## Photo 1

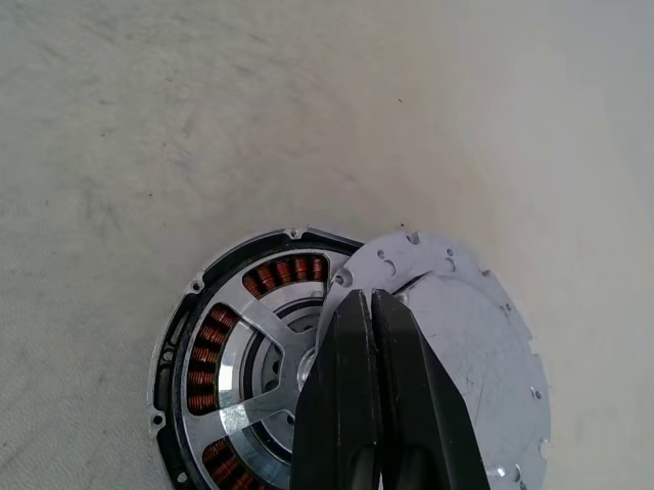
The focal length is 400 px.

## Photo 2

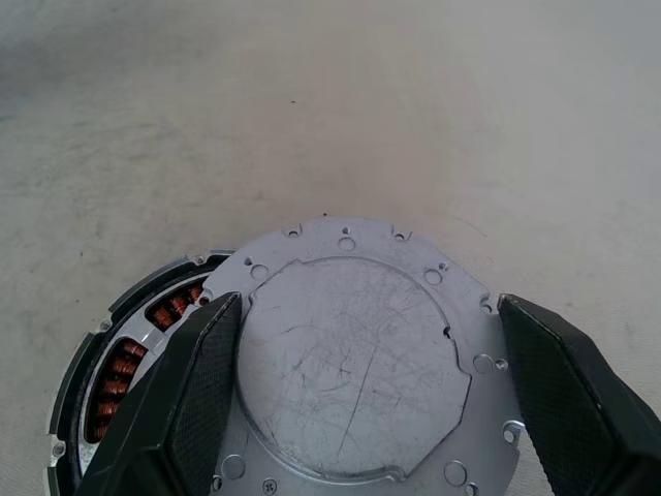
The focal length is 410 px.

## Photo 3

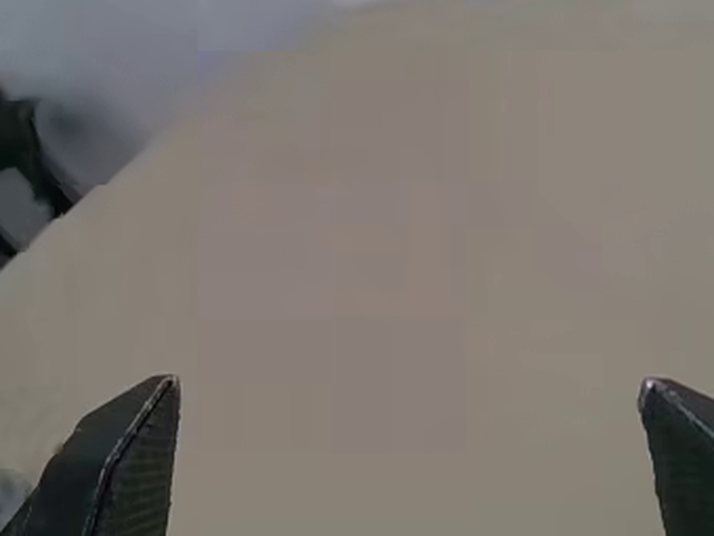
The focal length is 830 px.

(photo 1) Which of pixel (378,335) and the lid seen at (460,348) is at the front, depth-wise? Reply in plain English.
That's pixel (378,335).
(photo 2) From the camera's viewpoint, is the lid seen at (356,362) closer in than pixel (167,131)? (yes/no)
yes
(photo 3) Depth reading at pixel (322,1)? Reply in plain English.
33.8 in.
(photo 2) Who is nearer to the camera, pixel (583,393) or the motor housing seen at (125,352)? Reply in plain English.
That's pixel (583,393).
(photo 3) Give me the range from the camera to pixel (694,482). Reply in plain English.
Pixel (694,482) sits about 3.6 in away.
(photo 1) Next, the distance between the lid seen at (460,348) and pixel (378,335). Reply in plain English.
Straight line: 1.4 in.
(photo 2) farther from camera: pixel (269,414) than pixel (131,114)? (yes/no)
no
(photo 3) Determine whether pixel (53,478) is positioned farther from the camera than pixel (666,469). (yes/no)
no
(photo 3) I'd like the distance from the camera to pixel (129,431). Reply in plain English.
Depth: 3.4 in.
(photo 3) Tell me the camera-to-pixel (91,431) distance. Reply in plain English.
3.4 in or so.
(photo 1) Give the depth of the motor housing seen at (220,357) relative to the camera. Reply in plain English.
Around 4.1 in.
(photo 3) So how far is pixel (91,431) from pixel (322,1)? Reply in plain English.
I'd say 32.5 in.
